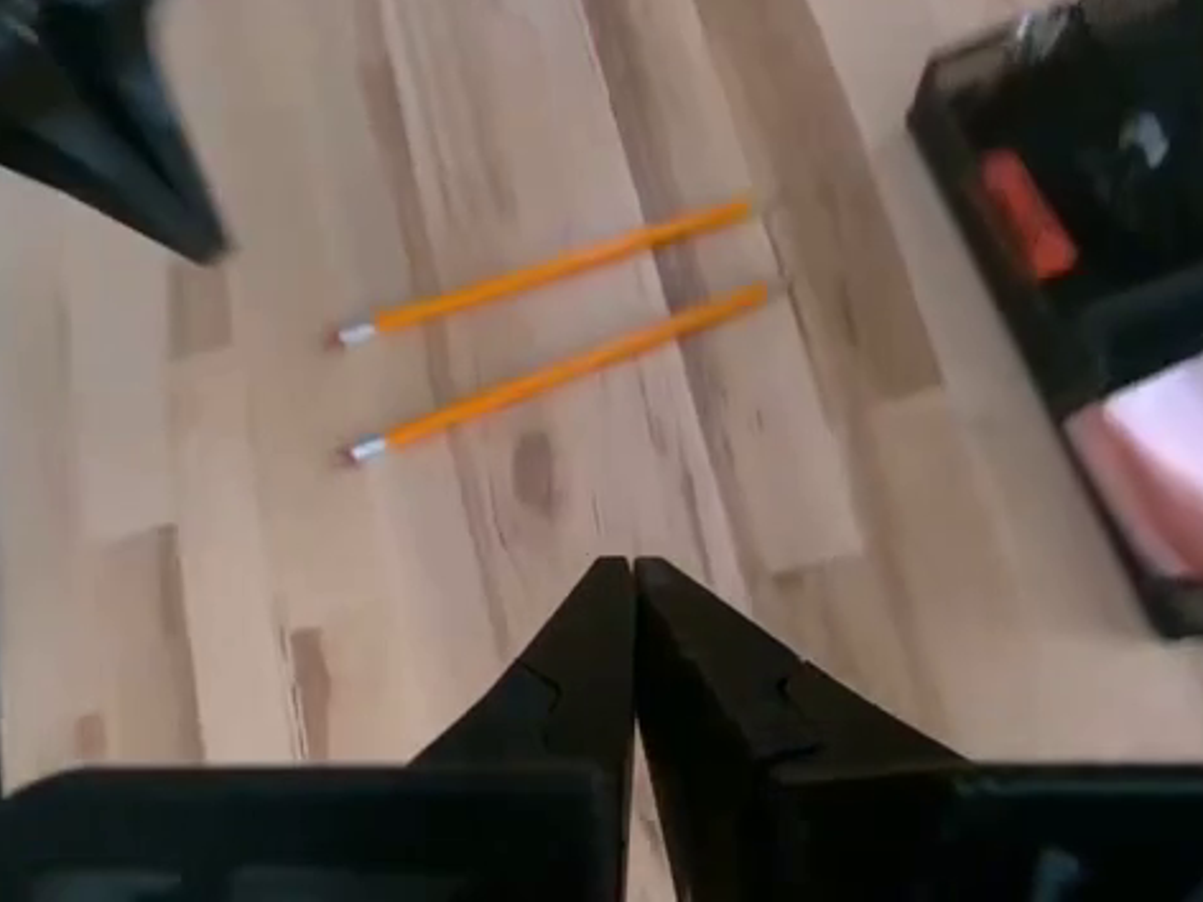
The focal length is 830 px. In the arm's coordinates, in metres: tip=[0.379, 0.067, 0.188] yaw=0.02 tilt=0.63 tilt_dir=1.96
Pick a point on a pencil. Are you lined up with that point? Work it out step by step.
Pencil: pixel (732, 304)
Spot straight below the gripper: (734, 615)
Error right in the picture ≈ 0.004 m
Error up in the picture ≈ 0.114 m
Picture right, in the arm's axes = (cos(yaw), sin(yaw)) = (cos(0.02), sin(0.02)) = (1.000, 0.020)
Picture up, in the arm's axes = (-sin(yaw), cos(yaw)) = (-0.020, 1.000)
Move = error right · picture right + error up · picture up = 0.004 · (1.000, 0.020) + 0.114 · (-0.020, 1.000) = (0.002, 0.114) m
Target = tip + move = (0.379, 0.067) + (0.002, 0.114) = (0.381, 0.181) m
Length of the move = √(0.002² + 0.114²) = 0.114 m
Lined up (within 0.02 m)? 0.114 ≥ 0.02, so no
